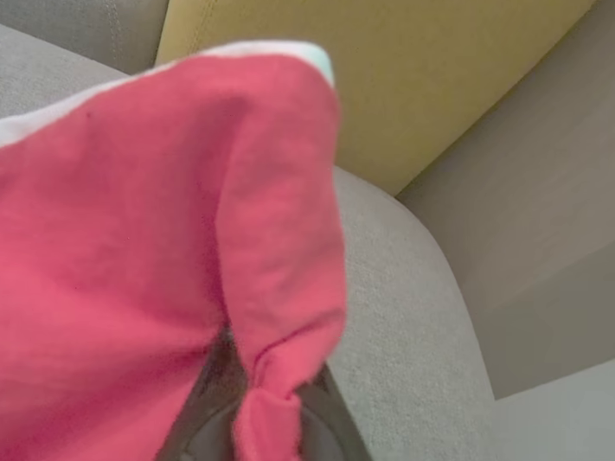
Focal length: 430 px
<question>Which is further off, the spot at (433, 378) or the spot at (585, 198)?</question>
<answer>The spot at (585, 198).</answer>
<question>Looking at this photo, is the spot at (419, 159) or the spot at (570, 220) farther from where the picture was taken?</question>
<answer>The spot at (419, 159).</answer>
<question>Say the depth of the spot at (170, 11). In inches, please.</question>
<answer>Around 16.0 in.</answer>
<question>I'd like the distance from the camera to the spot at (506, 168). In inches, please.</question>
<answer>Around 17.3 in.</answer>
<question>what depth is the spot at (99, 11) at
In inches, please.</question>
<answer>Around 16.4 in.</answer>
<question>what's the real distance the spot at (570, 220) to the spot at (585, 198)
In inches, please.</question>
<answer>Around 0.8 in.</answer>
